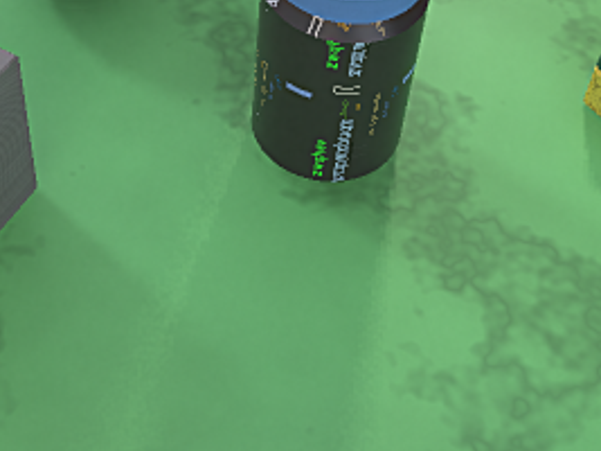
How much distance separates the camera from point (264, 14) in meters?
0.43

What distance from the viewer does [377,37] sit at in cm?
41.9

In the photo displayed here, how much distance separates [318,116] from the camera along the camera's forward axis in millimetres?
450

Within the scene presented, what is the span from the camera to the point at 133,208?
47.3 centimetres
